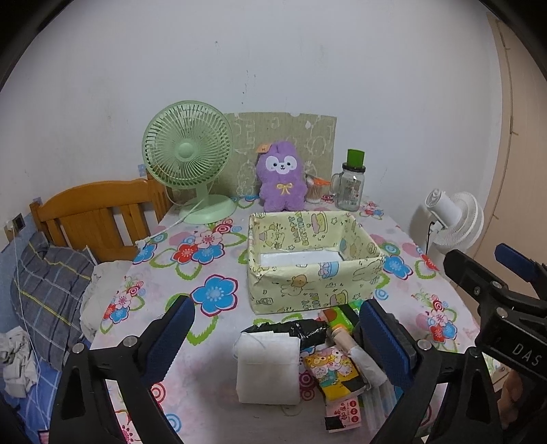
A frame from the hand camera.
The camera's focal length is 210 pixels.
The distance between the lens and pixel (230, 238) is 491 millimeters.
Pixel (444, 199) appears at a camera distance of 593 millimeters.
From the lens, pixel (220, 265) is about 407 millimeters away.
